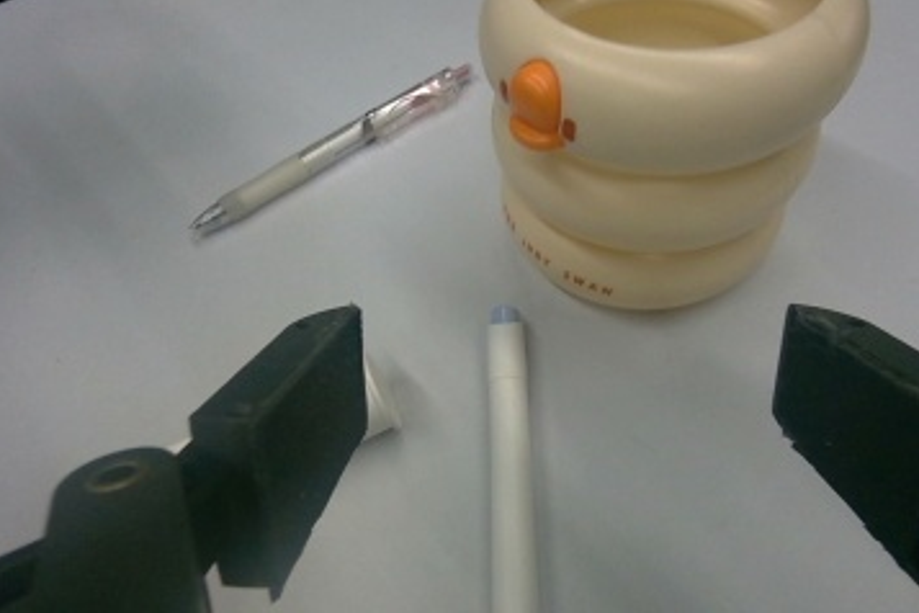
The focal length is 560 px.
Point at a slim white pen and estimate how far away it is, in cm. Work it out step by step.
Position in the image: (433, 91)
Endpoints: (190, 228), (469, 73)
Apparent span = sqrt((469 - 190)^2 + (228 - 73)^2) = 319 px
Real span ≈ 14.6 cm
Distance from the camera = focal length * real span / apparent span = 560 * 14.6 / 319 = 25.6 cm
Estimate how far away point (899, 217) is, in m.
0.216
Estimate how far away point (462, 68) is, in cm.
27.4
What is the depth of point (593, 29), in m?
0.189
